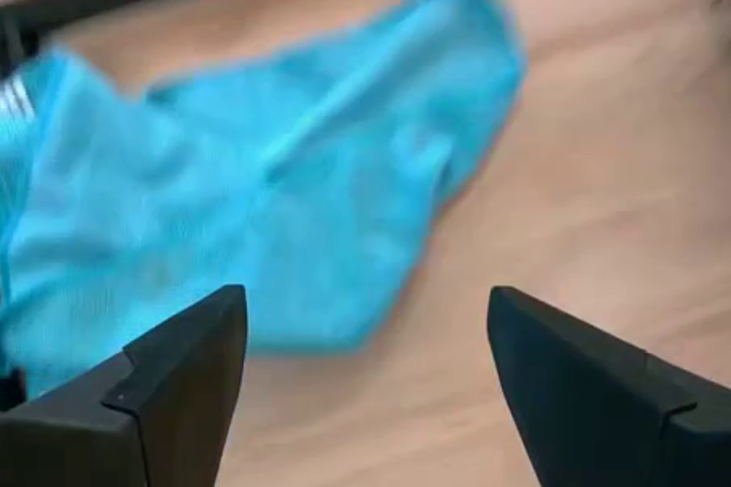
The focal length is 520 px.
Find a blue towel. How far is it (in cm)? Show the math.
Position in the image: (263, 178)
Edge pixels: (216, 69), (274, 352)
Span in the image = √((274 - 216)² + (352 - 69)²) = 289 px
Physical span ≈ 15.3 cm
Depth = focal length × physical span / span in the image = 520 × 15.3 / 289 = 27.5 cm
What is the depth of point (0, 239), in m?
0.249
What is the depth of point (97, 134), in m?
0.257
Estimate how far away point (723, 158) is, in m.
0.275
